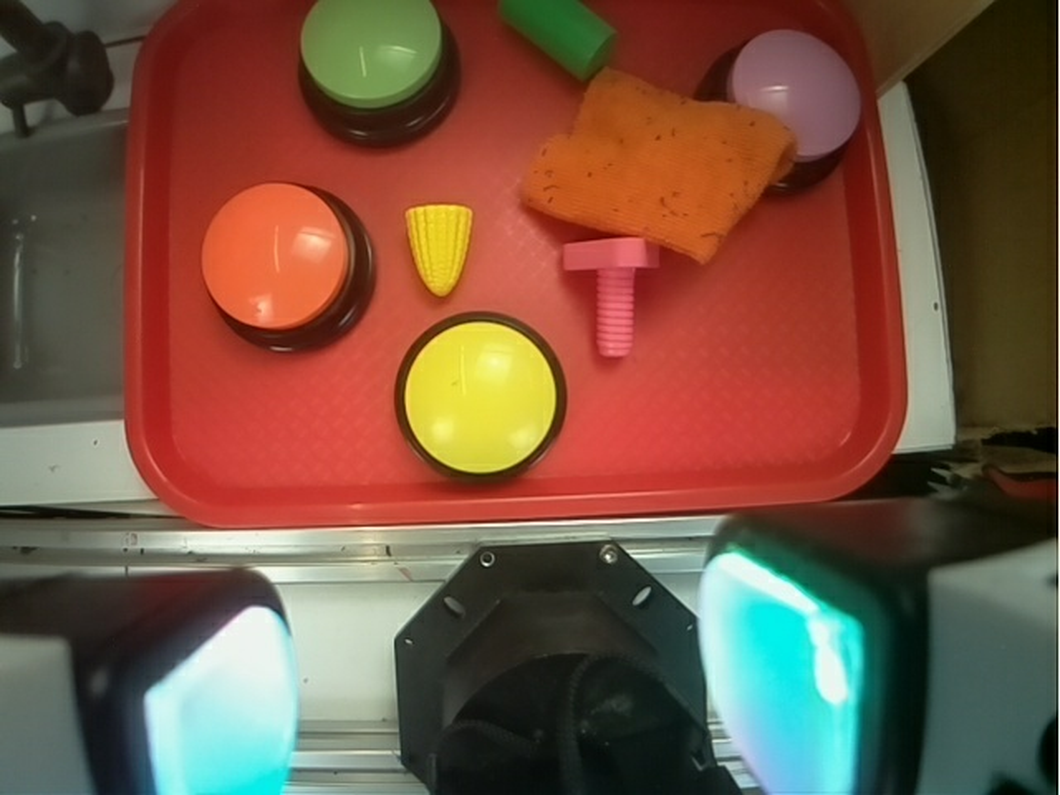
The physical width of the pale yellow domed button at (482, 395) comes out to 0.082 metres.
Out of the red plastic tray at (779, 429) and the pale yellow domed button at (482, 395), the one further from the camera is the red plastic tray.
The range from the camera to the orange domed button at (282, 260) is 0.257 metres.
